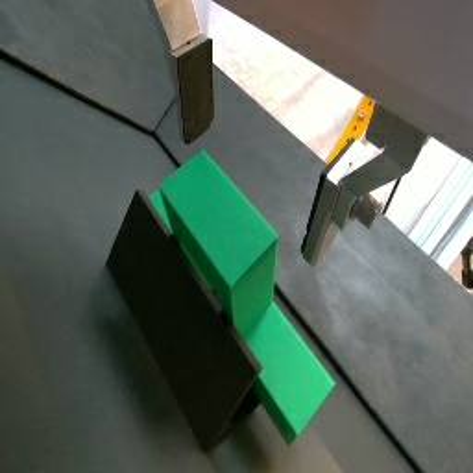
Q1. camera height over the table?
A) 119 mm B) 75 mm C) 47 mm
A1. A

